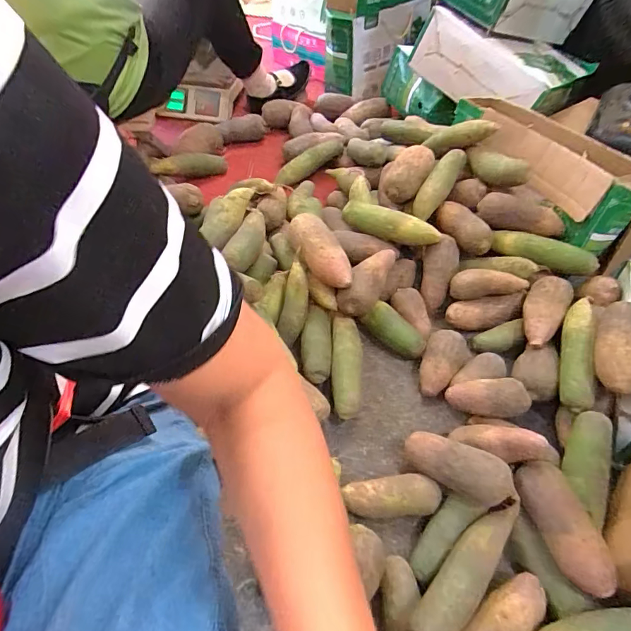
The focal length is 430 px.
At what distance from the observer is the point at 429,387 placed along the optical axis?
740 millimetres

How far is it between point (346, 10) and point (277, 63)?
1.504 ft

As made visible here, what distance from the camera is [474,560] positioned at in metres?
0.53

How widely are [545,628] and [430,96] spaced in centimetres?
113.8

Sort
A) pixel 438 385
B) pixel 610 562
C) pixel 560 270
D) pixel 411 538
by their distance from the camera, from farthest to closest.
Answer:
pixel 560 270, pixel 438 385, pixel 411 538, pixel 610 562

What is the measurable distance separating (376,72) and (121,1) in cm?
78.3

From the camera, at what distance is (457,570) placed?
522 mm

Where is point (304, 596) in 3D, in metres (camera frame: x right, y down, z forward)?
(-0.005, 0.136, 0.207)

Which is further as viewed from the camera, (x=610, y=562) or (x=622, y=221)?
(x=622, y=221)

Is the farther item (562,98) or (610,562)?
(562,98)

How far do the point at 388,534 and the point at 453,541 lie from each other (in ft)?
0.31

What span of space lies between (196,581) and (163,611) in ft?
0.11

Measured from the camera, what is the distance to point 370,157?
1073mm

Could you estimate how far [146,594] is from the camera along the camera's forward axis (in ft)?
0.75

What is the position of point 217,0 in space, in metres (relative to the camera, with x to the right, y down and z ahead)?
(-0.245, -0.785, 1.067)

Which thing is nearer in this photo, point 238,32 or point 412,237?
point 412,237

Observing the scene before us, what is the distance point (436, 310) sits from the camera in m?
0.85

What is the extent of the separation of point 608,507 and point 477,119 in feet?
2.46

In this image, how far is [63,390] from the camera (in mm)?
297

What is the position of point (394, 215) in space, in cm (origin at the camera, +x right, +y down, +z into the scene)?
(15.6, -19.7, 84.2)

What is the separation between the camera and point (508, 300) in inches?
31.96

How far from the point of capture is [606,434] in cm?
62.2

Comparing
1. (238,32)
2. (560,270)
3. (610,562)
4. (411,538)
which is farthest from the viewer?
(238,32)
